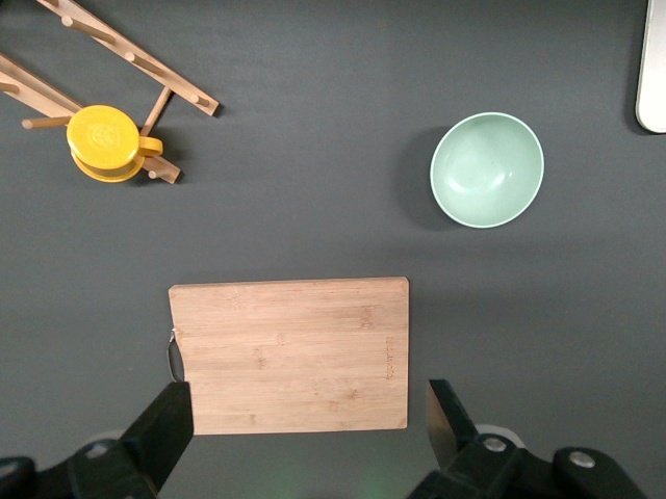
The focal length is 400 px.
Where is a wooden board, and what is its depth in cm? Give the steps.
Pixel: (289, 356)
Endpoints: (183, 360), (407, 352)
Size in the image = sqrt((407 - 183)^2 + (360 - 352)^2) = 224 px
Actual size ≈ 32.3 cm
Depth = focal length * actual size / size in the image = 400 * 32.3 / 224 = 57.7 cm
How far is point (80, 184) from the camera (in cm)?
53.1
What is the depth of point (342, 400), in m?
0.600
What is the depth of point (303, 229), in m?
0.547
